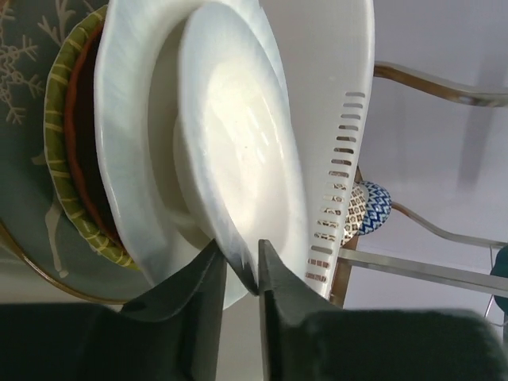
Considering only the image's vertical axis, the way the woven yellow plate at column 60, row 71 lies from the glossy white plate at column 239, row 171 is up.
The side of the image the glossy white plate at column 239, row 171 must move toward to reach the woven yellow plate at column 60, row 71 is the left.
